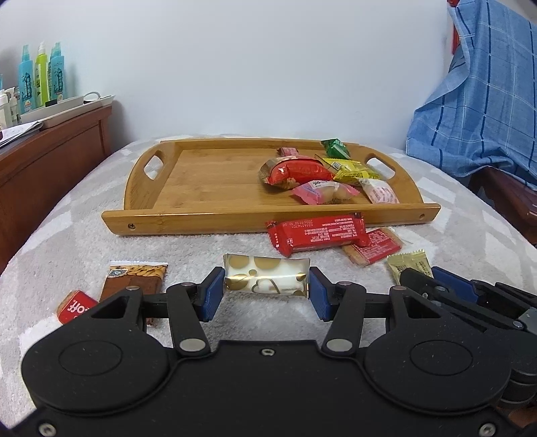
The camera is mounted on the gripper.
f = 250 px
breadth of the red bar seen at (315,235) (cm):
3
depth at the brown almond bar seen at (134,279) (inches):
7
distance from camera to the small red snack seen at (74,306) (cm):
14
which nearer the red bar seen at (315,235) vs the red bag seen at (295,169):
red bar
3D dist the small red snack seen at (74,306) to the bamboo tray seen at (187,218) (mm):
129
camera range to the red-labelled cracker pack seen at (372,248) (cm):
22
